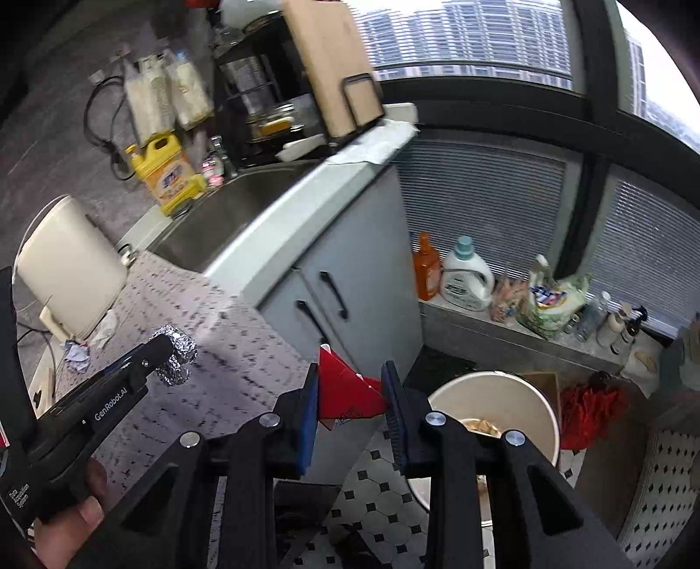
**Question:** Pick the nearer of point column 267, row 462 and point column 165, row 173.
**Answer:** That would be point column 267, row 462.

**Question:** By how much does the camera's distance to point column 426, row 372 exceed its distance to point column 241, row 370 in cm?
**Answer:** Roughly 72.2 centimetres.

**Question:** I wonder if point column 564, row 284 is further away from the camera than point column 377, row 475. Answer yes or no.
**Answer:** No.

